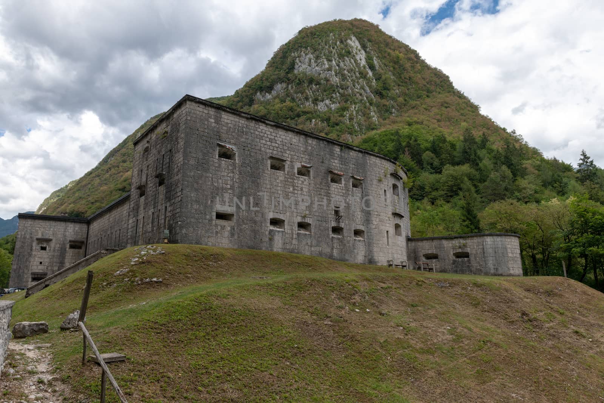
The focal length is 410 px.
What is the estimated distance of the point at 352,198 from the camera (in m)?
23.8

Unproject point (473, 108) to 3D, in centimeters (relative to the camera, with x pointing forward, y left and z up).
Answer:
(7812, -3275, 1780)

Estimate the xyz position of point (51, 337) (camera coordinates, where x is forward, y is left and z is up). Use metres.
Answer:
(8.60, 5.26, -2.86)

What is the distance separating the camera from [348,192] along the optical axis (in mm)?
23719

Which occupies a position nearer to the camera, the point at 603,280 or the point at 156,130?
the point at 156,130

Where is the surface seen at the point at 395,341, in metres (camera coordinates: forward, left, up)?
(11.22, -2.57, -3.84)

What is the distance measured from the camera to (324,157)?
23.2 m

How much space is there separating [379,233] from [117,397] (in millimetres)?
19616

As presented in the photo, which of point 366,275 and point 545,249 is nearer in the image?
point 366,275

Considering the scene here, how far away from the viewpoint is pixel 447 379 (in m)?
9.95

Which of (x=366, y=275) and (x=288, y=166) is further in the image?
(x=288, y=166)

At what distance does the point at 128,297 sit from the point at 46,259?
2399cm

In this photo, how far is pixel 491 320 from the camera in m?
14.3

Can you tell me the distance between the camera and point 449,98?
7906cm

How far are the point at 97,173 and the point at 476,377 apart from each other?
7313 centimetres

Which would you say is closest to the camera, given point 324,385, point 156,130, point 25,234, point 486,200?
point 324,385

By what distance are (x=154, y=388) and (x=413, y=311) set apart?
9.36 m

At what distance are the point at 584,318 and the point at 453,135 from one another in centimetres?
5373

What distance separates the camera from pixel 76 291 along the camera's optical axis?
1285 centimetres

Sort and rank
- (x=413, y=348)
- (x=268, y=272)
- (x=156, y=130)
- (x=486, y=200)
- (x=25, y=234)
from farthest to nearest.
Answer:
1. (x=486, y=200)
2. (x=25, y=234)
3. (x=156, y=130)
4. (x=268, y=272)
5. (x=413, y=348)

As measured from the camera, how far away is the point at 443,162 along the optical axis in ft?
191

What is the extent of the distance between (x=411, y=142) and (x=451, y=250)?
121 ft

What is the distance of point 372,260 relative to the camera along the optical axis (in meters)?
23.7
